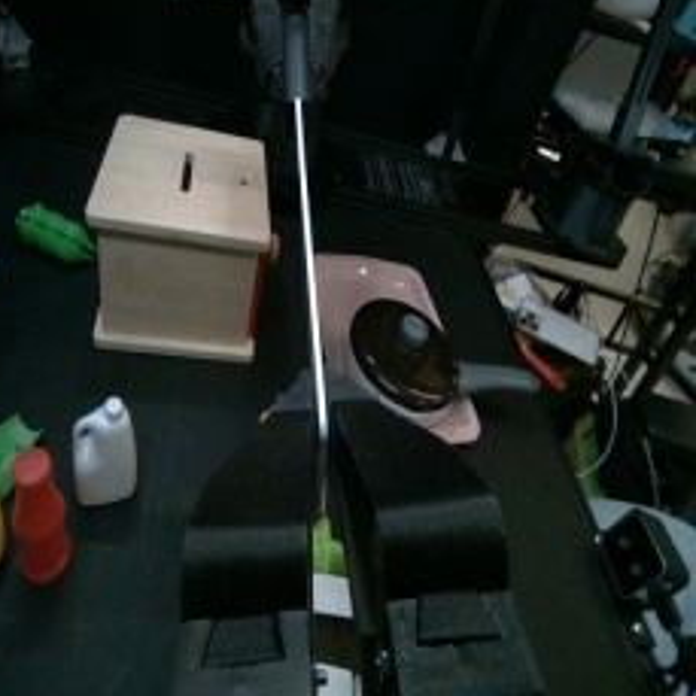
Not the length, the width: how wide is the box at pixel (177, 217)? It measures about 5.2 in.
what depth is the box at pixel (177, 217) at About 14.7 in from the camera.
